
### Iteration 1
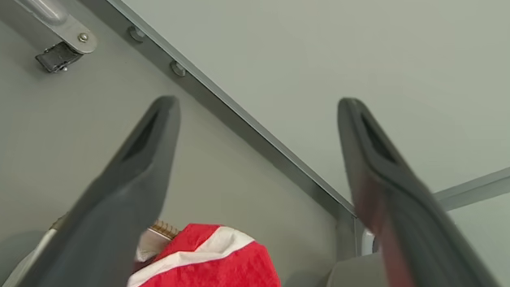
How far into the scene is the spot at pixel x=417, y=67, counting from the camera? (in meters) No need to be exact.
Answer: Roughly 0.65m.
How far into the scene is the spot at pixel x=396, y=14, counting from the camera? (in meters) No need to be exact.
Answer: Roughly 0.59m.

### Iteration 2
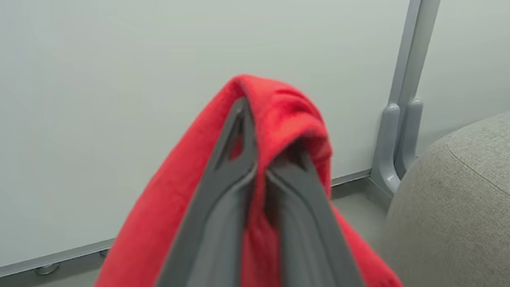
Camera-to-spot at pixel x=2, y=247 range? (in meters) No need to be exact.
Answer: Roughly 0.60m.
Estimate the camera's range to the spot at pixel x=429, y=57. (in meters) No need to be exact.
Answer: Roughly 0.79m.
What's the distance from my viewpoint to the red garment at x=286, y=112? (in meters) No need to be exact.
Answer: Roughly 0.09m.
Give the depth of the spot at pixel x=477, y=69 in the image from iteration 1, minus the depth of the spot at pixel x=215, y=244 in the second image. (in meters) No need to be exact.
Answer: 0.57m.
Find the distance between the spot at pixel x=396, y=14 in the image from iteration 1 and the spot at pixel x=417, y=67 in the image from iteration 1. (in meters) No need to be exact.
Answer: Roughly 0.11m.
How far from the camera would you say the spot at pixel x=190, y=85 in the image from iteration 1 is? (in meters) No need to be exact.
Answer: Roughly 0.82m.
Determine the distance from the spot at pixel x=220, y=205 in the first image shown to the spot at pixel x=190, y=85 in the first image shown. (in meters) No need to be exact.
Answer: Roughly 0.25m.
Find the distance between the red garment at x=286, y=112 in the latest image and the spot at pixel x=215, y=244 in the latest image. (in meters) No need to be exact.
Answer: Roughly 0.04m.
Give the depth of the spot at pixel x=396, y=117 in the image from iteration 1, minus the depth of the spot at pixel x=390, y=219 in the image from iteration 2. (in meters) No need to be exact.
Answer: 0.15m.
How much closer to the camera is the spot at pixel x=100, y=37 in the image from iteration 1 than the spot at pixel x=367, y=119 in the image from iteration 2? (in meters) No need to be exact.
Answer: 0.12m.
